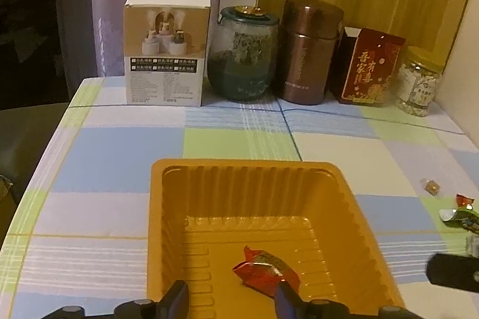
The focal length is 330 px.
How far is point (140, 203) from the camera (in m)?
0.38
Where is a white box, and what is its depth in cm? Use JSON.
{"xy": [165, 27], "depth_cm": 43.7}
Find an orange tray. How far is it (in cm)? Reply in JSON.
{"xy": [298, 213], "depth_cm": 39.4}
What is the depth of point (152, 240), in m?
0.27
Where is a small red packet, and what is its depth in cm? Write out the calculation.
Pixel: (262, 270)
Endpoints: (259, 291), (276, 257)
Apparent size = sqrt((276 - 259)^2 + (291 - 257)^2) = 38 px
Physical size ≈ 3.6 cm
Distance from the camera = focal length * physical size / apparent size = 330 * 3.6 / 38 = 31.3 cm
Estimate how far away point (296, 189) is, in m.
0.38
